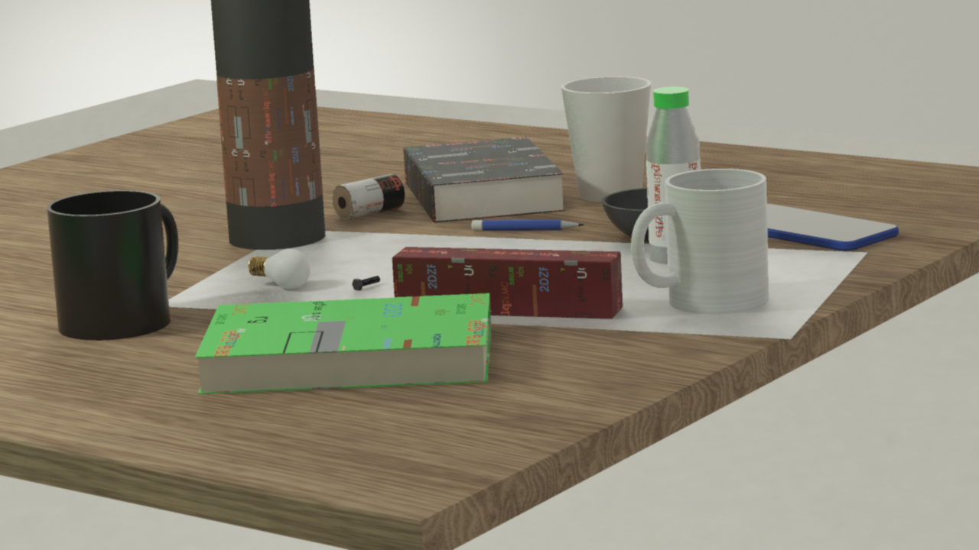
Q: farther from camera: the mug near (112, 263) or the book near (482, 179)?
A: The book is farther.
Q: Is the point at (492, 540) in front of the point at (309, 59), as seen from the camera?
A: No.
Q: What's the depth to the phone near (825, 228)?
A: 2.30 metres from the camera.
Q: What is the Euclidean distance between the bulb near (282, 268) and the mug near (112, 263)?
A: 0.17 metres
